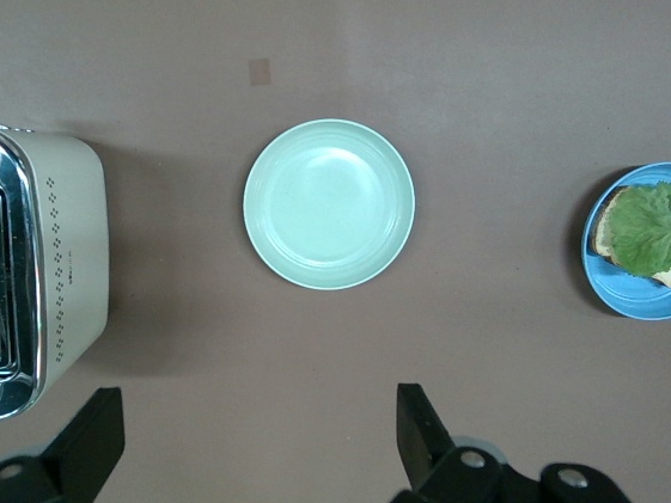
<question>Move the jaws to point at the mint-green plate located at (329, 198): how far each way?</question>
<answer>Right 5.4 centimeters and up 5.5 centimeters.</answer>
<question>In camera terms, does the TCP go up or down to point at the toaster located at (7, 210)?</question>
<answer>Up.</answer>
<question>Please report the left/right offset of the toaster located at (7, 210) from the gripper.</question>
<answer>Left 21.4 centimeters.</answer>
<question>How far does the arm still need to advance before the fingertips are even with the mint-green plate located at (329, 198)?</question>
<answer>Approximately 39.4 centimeters.</answer>
